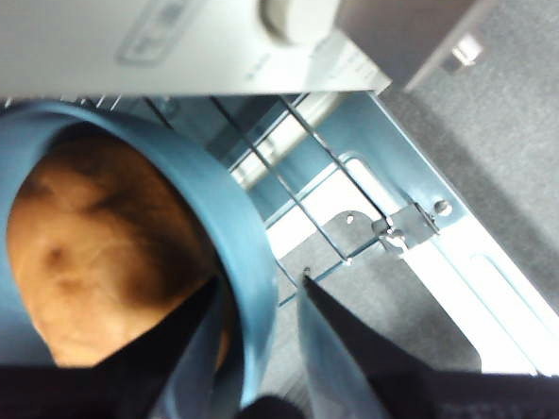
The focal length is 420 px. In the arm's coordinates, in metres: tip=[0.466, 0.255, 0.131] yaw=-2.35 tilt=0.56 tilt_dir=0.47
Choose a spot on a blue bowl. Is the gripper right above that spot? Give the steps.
Blue bowl: at (6, 148)
Spot straight below the gripper: (264, 285)
Offset right in the picture ≈ -0.077 m
Offset up in the picture ≈ 0.041 m
Picture right, in the arm's axes = (cos(yaw), sin(yaw)) = (cos(-2.35), sin(-2.35)) = (-0.703, -0.711)
Picture up, in the arm's axes = (-sin(yaw), cos(yaw)) = (0.711, -0.703)
Move = offset right × picture right + offset up × picture up = -0.077 × (-0.703, -0.711) + 0.041 × (0.711, -0.703) = (0.083, 0.026) m
New position = tip + move = (0.466, 0.255) + (0.083, 0.026) = (0.549, 0.281) m
Distance to move = √(0.083² + 0.026²) = 0.087 m
Lined up (within 0.02 m)? 0.087 ≥ 0.02, so no
